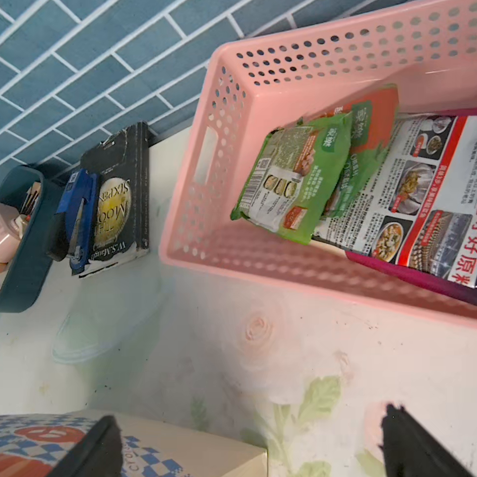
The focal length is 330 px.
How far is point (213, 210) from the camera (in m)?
0.419
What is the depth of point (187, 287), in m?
0.436
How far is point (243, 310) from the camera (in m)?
0.386
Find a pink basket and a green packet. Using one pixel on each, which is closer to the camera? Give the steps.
Pink basket: at (465, 47), depth ~ 31.1 cm
Green packet: at (304, 152), depth ~ 35.3 cm
Depths: 31.1 < 35.3
Closer: pink basket
